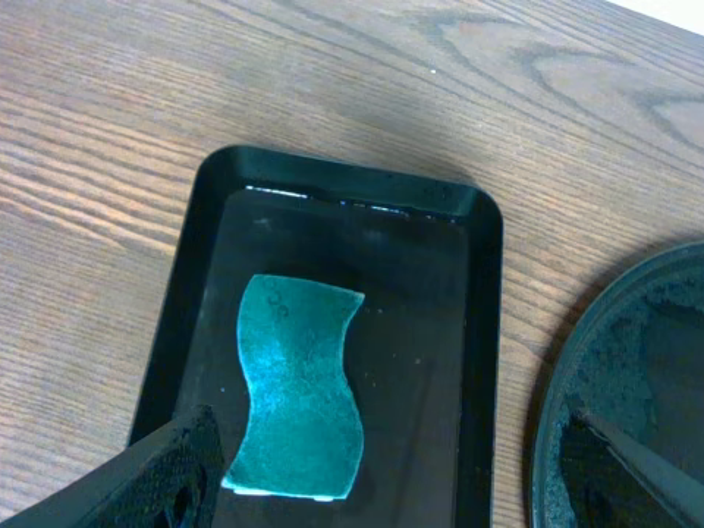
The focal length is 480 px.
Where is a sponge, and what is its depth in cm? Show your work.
Position in the image: (298, 455)
Endpoints: (289, 497), (310, 282)
Size in pixels = √((310 − 289)² + (497 − 282)²) = 216 px
Actual size ≈ 11.4 cm
Distance from the camera = focal length × actual size / size in pixels = 480 × 11.4 / 216 = 25.3 cm
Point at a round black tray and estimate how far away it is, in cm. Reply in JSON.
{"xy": [697, 338], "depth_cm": 33.9}
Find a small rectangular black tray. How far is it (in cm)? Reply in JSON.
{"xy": [390, 235], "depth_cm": 32.6}
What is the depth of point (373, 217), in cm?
32.7
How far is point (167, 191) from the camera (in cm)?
31.1
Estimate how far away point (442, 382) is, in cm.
30.1
